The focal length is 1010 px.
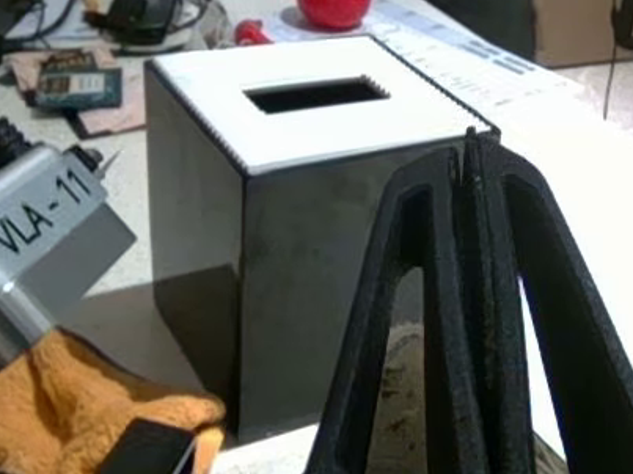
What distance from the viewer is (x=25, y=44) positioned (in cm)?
96.6

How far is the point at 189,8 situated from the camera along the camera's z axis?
1.067 meters

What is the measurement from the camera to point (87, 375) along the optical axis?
51.5 centimetres

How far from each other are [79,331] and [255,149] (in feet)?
0.692

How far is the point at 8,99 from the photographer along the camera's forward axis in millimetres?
880

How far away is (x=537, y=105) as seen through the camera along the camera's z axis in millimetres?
888

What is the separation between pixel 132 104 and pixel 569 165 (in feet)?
1.219

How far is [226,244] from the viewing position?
479mm

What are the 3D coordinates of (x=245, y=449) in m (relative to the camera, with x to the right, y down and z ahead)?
(-0.035, 0.108, 0.518)

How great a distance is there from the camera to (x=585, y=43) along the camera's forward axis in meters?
3.270

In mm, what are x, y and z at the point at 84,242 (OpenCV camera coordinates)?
(-41, 1, 179)

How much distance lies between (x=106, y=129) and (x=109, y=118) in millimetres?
19

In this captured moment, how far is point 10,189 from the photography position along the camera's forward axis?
0.171 m

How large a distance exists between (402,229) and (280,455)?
1.356ft

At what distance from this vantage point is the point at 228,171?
0.461m

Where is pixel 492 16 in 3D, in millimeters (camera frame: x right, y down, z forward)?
(262, -330, 1477)

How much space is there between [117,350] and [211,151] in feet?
0.581
